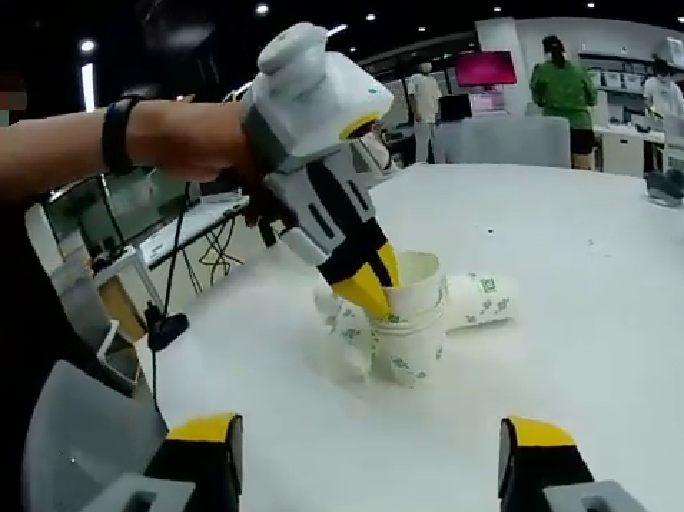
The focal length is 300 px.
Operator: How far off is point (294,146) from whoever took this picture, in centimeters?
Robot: I'd estimate 16.3 cm.
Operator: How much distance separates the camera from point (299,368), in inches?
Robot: The depth is 14.0 in.
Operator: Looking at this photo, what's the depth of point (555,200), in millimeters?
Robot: The depth is 594 mm.
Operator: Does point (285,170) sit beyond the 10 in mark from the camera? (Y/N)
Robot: N.
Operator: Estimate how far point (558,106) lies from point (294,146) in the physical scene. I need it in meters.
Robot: Roughly 2.238 m.
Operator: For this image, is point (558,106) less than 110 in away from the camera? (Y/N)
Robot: Y.
